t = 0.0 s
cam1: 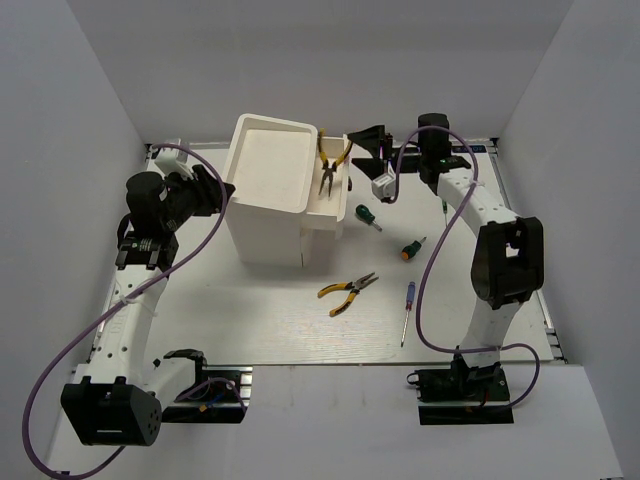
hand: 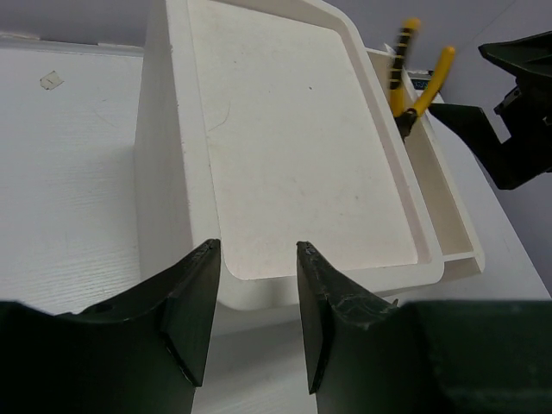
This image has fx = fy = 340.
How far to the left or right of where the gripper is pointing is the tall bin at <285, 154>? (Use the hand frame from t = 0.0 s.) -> 0.6 inches right
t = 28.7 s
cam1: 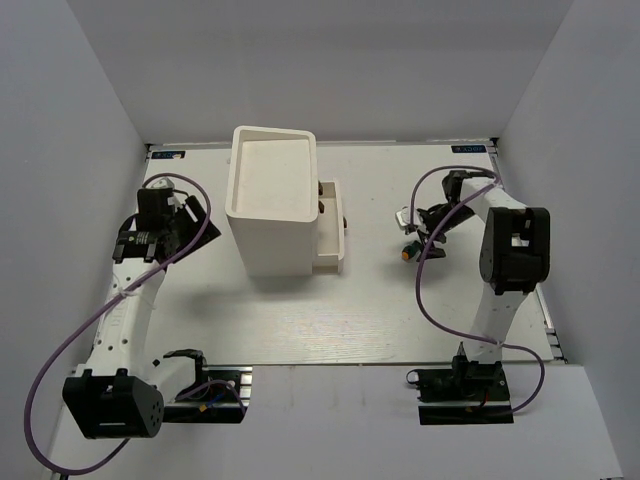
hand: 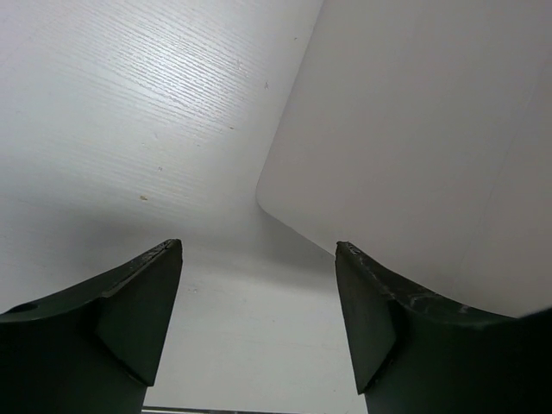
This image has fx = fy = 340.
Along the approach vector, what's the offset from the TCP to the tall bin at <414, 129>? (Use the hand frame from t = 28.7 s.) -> 2.4 inches
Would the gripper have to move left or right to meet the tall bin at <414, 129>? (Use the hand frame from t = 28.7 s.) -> Right
